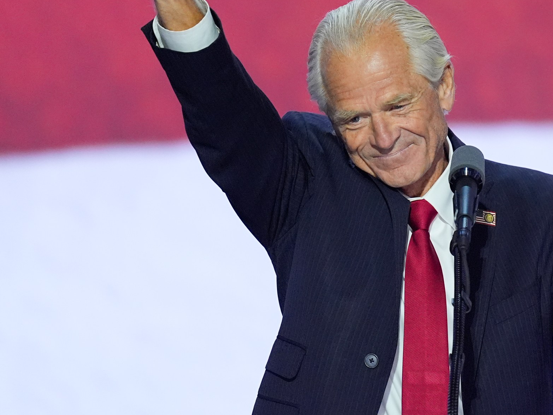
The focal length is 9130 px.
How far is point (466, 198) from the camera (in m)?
12.46
